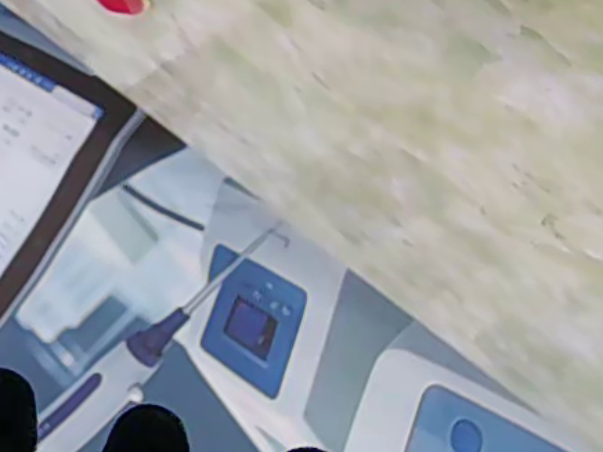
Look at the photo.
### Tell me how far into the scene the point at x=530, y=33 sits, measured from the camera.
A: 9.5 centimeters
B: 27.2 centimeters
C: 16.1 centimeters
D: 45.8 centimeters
B

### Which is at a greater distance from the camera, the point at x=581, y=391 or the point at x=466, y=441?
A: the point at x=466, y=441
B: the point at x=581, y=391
A

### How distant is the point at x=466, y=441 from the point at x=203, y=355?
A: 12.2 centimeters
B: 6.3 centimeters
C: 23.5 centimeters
C

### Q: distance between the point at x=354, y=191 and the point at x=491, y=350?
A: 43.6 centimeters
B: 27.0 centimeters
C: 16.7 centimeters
C

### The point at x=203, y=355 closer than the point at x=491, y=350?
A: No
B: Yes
A

